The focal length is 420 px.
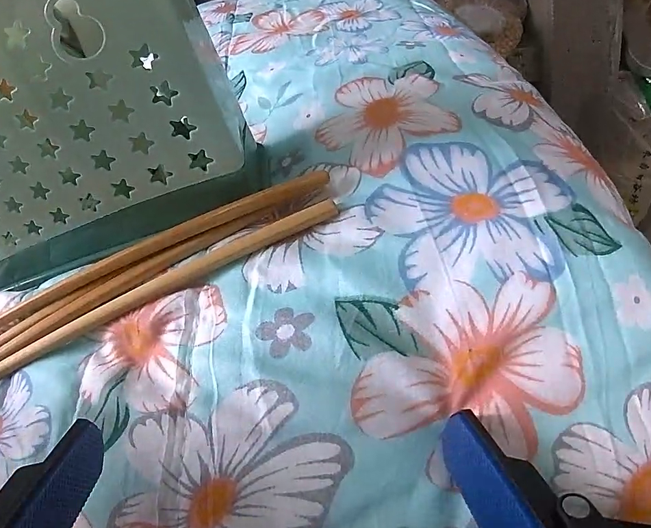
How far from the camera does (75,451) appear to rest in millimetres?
84

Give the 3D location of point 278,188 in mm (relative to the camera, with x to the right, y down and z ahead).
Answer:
(-19, -31, 168)

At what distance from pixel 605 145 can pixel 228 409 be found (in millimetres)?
748

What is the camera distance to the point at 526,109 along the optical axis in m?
0.182

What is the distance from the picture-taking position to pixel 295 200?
0.573 ft

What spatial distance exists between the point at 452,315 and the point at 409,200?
0.050 meters

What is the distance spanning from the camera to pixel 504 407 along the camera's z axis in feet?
0.346

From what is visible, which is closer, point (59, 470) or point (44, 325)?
point (59, 470)

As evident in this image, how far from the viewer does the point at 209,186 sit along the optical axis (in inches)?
6.70

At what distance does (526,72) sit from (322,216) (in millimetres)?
544

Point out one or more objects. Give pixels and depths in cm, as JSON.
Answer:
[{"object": "floral cloth", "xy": [480, 332], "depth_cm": 12.0}]

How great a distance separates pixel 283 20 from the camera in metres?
0.287

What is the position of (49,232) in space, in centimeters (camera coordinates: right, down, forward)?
(-13.2, -1.9, 17.3)

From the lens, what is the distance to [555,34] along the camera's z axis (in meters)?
0.452

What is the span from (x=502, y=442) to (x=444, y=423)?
0.057 feet

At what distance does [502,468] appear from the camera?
3.15 inches

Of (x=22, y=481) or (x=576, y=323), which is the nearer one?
(x=22, y=481)

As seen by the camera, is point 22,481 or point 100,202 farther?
point 100,202
